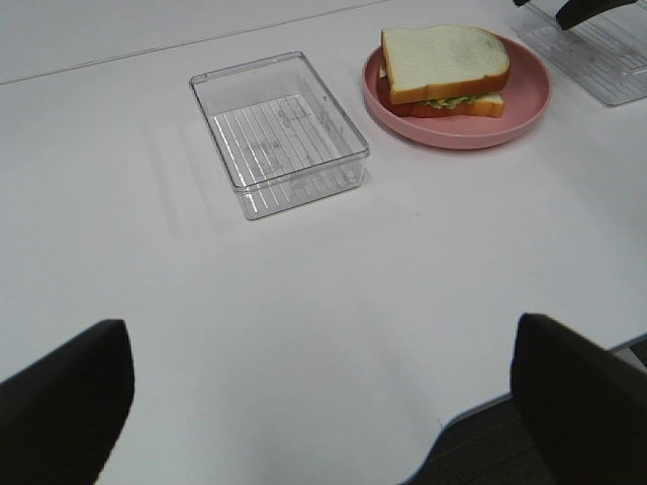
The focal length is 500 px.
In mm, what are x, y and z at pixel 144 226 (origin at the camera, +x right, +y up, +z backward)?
(-167, -6, -471)

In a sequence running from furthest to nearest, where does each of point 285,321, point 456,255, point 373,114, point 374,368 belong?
1. point 373,114
2. point 456,255
3. point 285,321
4. point 374,368

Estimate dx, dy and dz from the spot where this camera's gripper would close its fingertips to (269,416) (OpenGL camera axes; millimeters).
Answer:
(-36, -106, -231)

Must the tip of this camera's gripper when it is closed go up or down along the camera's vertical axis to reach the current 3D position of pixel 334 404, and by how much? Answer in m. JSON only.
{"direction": "down", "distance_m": 0.100}

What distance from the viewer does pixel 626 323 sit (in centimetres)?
39.4

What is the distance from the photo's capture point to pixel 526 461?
1004 mm

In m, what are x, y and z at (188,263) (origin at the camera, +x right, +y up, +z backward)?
(-0.118, -0.038, -0.442)

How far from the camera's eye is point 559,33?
605 millimetres

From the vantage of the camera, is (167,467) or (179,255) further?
(179,255)

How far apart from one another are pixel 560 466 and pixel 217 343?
12.57 inches

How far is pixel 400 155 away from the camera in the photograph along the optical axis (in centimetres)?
52.8

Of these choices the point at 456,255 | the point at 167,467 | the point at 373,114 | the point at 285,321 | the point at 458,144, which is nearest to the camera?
the point at 167,467

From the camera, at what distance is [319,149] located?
0.538m

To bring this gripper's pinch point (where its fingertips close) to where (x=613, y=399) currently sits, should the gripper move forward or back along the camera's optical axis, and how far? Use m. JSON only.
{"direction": "back", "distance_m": 0.036}

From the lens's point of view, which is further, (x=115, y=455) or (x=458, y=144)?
(x=458, y=144)

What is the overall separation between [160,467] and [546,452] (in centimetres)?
29.5

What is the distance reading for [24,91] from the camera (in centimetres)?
61.7

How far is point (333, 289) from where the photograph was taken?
0.420 metres

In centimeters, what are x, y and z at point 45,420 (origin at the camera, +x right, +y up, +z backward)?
(-4.7, -3.4, -8.5)

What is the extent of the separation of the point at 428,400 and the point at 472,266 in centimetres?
12.9

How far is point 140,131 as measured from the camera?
1.844ft

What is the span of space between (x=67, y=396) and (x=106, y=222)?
414 mm

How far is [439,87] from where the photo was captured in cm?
52.7

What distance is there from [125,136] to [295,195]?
0.221 metres

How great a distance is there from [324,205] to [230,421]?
0.215m

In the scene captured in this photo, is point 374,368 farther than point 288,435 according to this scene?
Yes

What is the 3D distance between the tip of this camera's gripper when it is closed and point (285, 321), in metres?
0.286
